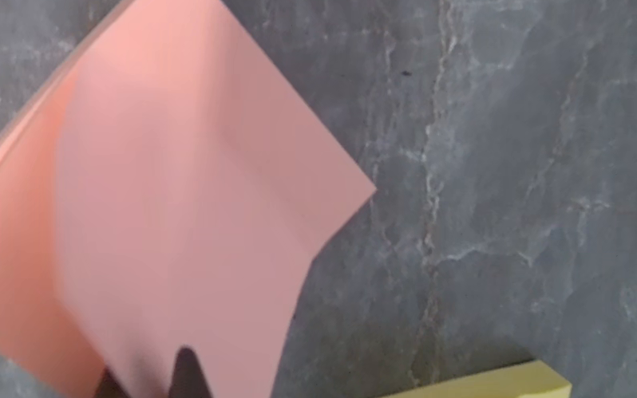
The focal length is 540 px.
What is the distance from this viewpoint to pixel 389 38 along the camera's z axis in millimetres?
145

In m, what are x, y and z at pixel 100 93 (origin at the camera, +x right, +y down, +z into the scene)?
(-0.041, -0.018, 0.096)

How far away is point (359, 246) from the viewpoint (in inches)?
6.51

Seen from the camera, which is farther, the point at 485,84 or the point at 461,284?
the point at 461,284

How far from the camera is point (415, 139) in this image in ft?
0.53

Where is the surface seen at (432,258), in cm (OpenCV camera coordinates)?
(3.0, 1.5, 18.3)

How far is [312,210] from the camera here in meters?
0.15

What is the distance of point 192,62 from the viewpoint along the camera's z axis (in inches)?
4.24

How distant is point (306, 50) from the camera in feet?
0.43

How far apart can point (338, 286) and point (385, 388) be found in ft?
0.14

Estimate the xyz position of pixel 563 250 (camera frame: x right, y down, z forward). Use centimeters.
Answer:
(7.4, 1.2, 21.5)

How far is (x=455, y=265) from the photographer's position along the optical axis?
19.0 cm

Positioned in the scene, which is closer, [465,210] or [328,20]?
[328,20]

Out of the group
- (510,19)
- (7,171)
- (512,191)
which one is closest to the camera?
(7,171)

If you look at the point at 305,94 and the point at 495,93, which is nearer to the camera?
the point at 305,94

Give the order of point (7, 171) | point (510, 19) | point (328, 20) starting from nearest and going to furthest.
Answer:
point (7, 171) → point (328, 20) → point (510, 19)

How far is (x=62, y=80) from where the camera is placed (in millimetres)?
97

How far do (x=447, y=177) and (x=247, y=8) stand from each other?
80 millimetres

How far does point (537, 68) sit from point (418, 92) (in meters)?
0.04

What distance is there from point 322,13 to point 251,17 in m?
0.02

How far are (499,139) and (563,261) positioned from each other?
56 mm

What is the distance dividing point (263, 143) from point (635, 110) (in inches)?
5.36

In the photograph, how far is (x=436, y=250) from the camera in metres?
0.18
